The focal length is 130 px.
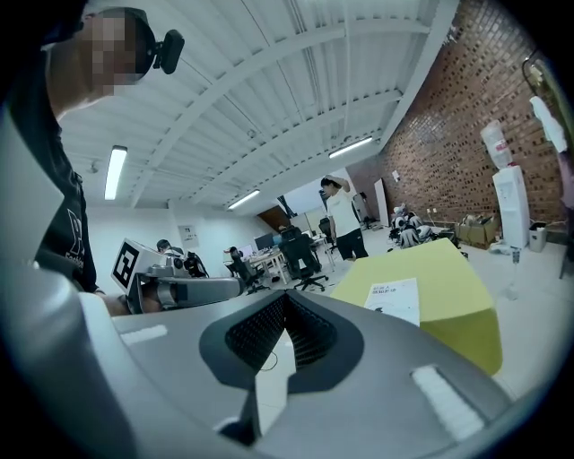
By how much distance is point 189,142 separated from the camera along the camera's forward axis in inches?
66.02

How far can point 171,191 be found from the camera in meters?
2.571

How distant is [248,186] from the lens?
4.190 meters

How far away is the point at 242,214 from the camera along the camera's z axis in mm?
5109

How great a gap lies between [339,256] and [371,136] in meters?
3.154

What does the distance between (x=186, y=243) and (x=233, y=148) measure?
2.438 metres

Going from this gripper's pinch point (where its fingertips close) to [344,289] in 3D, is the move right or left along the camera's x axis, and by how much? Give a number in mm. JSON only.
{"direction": "right", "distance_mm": 286}

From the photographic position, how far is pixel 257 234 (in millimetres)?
5762

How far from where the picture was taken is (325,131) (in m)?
2.651

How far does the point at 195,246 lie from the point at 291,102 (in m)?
3.660

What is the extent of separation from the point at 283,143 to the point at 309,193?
2939mm

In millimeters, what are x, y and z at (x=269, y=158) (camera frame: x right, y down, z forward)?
(-448, -1562, 3070)

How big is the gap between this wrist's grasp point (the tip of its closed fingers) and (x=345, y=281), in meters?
0.706

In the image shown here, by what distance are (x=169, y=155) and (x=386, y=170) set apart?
5.580 meters

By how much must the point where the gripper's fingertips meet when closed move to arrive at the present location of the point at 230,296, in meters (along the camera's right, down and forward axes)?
(-0.063, 0.037, 0.041)

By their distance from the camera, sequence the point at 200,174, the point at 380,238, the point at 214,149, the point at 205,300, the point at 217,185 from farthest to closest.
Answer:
the point at 380,238 → the point at 217,185 → the point at 200,174 → the point at 214,149 → the point at 205,300

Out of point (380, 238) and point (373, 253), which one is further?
point (380, 238)

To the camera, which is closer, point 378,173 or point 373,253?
point 373,253

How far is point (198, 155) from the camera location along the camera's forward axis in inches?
79.84

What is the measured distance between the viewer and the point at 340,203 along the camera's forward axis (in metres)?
1.779

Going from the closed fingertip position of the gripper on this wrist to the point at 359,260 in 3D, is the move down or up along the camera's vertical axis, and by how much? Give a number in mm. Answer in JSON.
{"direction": "down", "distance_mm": 215}

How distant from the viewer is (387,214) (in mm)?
4278

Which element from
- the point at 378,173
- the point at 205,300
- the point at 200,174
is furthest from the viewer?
the point at 378,173

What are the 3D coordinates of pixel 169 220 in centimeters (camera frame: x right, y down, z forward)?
(-291.7, -7.4, 273.4)

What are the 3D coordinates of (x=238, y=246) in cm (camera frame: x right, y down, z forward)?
(-171.6, 78.9, 446.6)

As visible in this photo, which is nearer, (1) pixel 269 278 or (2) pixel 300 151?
(2) pixel 300 151

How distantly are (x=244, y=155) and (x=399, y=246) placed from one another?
3745 mm
